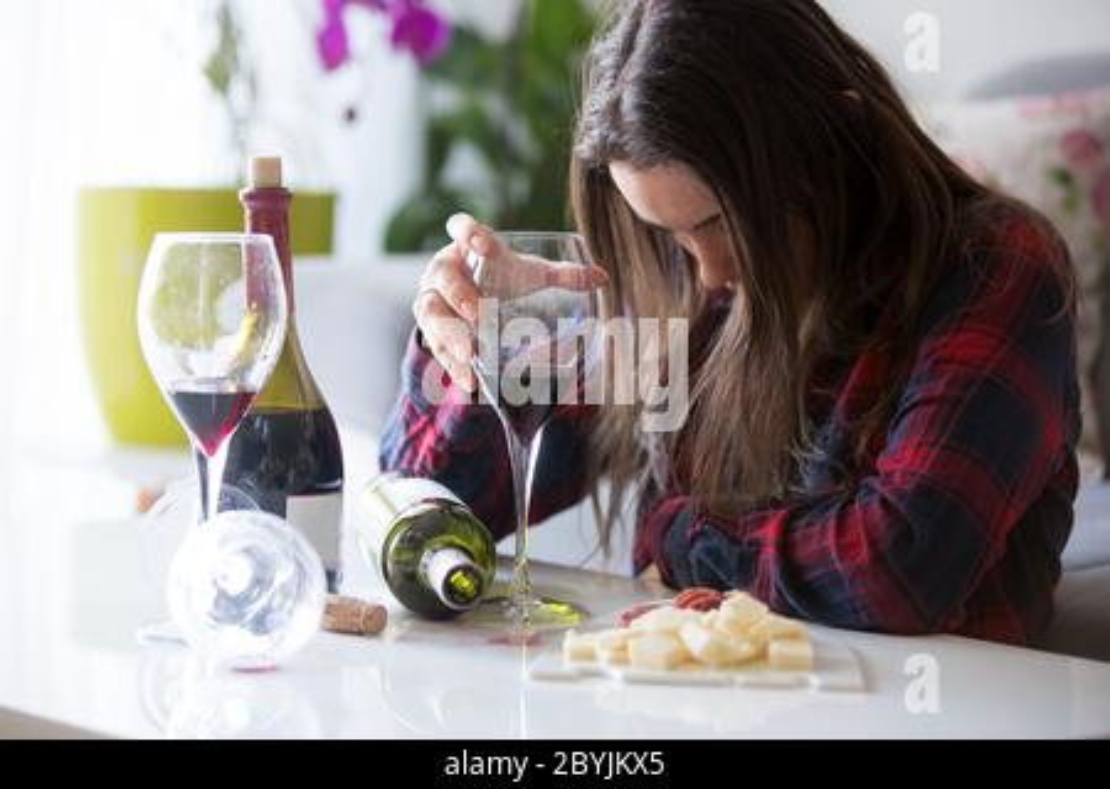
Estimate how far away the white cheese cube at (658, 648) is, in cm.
145.0
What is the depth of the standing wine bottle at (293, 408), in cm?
164.3
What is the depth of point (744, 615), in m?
1.465
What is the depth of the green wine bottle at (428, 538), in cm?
159.7
